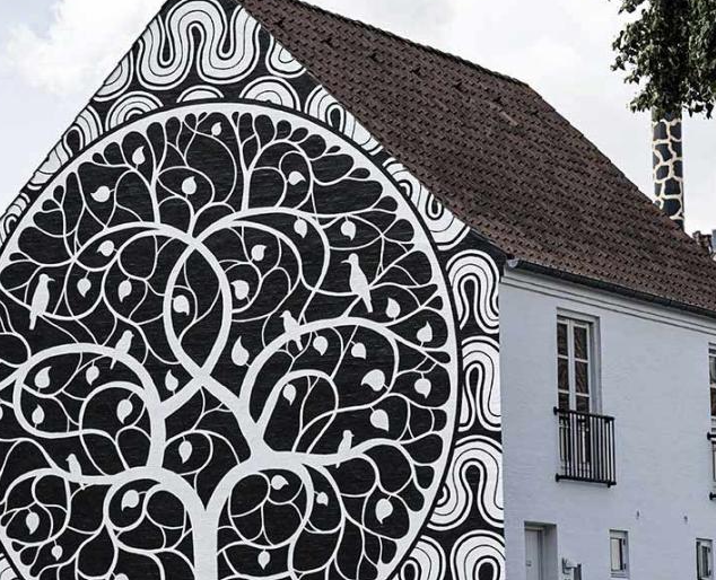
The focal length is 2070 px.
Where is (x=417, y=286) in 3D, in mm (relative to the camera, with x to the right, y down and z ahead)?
(815, -54, 28395)

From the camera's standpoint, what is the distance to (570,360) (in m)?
30.4

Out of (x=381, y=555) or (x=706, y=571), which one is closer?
(x=381, y=555)

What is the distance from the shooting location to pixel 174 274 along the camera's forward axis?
30.4 meters

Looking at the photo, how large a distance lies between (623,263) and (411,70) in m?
4.78

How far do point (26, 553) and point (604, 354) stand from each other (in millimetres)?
9112

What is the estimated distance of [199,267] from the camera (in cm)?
3020

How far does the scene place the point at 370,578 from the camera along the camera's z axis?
2796cm

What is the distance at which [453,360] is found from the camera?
27967 mm

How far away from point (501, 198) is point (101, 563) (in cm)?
819

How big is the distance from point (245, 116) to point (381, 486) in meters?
5.97

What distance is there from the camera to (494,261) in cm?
2809

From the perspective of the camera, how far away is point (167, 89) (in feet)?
101

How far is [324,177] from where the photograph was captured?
29432 mm

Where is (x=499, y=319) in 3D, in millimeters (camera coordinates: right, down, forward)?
(1932, 408, 28177)

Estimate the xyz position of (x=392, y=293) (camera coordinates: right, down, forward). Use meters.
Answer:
(0.48, 0.05, 28.56)

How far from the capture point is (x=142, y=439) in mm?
30052

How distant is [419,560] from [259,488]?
8.92ft

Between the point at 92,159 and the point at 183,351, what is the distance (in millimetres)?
3547
